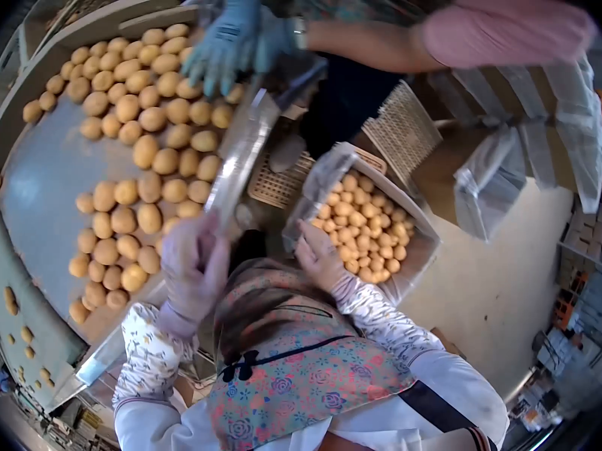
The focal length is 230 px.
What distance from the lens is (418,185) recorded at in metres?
1.057

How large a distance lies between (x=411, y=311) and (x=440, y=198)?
108.3 centimetres

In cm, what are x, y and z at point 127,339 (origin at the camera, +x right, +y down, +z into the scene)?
(-27.0, 17.7, 25.5)

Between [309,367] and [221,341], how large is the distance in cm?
28.8

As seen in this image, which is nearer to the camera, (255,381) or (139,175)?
(255,381)

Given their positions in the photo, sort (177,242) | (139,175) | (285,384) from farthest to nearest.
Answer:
(139,175) > (177,242) > (285,384)

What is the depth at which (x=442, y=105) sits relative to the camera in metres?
1.002

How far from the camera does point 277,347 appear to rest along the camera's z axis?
277mm

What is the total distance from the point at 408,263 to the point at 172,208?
30.13 inches

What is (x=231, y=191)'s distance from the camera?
302 millimetres

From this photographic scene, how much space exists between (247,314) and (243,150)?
363 millimetres

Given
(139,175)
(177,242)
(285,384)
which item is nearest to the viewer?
(285,384)

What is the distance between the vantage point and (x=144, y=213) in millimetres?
314

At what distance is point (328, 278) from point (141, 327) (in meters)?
0.332

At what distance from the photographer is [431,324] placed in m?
1.853

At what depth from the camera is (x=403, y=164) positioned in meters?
1.013

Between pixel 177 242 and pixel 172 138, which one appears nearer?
pixel 177 242

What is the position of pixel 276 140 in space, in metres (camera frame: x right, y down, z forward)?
(-0.099, -0.342, 0.894)

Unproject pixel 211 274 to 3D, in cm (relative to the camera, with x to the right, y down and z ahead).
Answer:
(-10.3, 5.7, 25.2)

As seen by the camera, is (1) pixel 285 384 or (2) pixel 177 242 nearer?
(1) pixel 285 384

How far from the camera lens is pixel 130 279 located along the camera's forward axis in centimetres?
31.8

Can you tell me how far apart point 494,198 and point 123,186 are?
124.9 centimetres

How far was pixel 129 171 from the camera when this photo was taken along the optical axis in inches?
11.86
